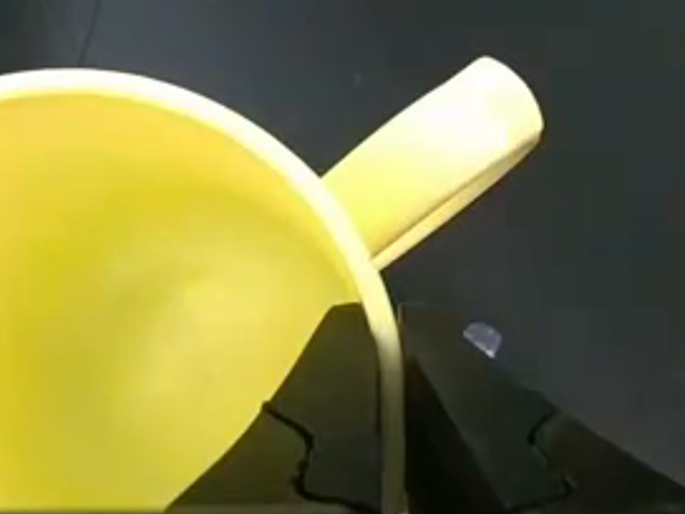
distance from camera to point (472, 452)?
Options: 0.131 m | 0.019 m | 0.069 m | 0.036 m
0.069 m

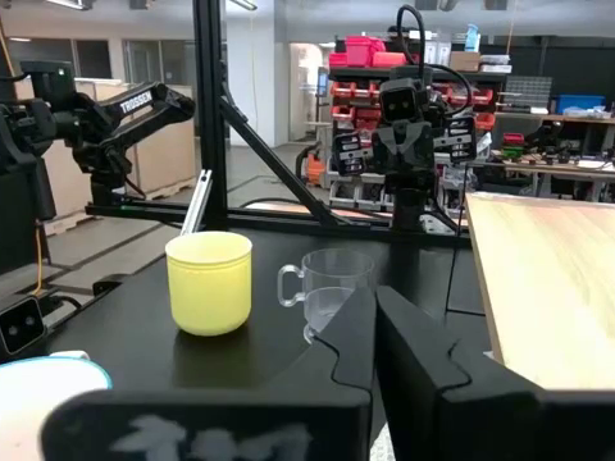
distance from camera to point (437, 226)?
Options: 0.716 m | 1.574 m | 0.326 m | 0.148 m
0.716 m

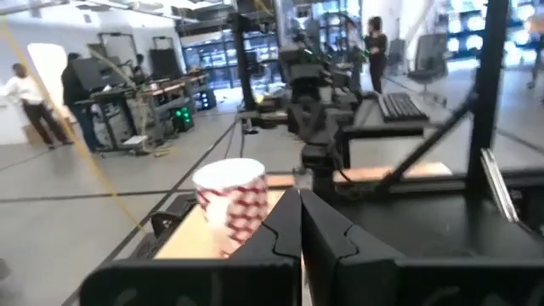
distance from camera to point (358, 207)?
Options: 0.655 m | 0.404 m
0.655 m

